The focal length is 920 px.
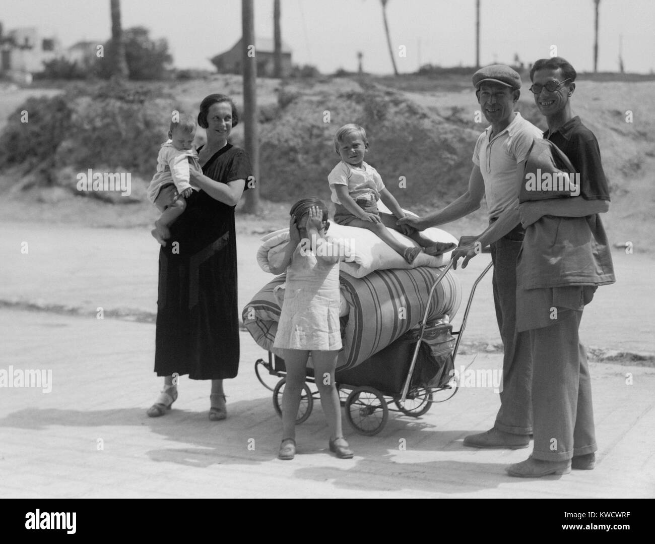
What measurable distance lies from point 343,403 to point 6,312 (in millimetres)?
6056

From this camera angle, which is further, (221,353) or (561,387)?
(221,353)

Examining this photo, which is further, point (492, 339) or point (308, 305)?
point (492, 339)

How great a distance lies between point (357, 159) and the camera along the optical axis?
19.1 ft

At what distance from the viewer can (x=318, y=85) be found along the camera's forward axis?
92.1ft

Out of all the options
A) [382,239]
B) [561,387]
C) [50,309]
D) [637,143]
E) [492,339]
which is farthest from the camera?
[637,143]

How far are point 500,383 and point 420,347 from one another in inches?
33.2

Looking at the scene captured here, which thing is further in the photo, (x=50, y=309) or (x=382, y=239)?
(x=50, y=309)

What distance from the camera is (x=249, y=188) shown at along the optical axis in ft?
19.2

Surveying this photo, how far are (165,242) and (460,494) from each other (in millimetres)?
2608

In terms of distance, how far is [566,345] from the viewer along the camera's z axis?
186 inches

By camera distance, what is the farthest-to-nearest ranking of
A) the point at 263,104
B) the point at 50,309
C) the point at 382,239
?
the point at 263,104 → the point at 50,309 → the point at 382,239

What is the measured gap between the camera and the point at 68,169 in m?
26.7

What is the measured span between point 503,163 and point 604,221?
14372 millimetres

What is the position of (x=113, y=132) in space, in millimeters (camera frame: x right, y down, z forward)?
(-6394, -4172, 27391)

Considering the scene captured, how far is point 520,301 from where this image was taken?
15.8 ft

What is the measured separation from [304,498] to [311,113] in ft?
70.3

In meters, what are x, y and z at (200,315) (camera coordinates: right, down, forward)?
(-0.84, 0.29, 6.07)

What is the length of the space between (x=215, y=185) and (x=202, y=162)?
39cm

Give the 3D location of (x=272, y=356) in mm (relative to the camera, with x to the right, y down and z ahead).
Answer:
(-365, 561, 6113)

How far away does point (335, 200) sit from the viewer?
600cm

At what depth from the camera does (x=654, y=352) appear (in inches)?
309

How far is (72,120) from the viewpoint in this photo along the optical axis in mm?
28266
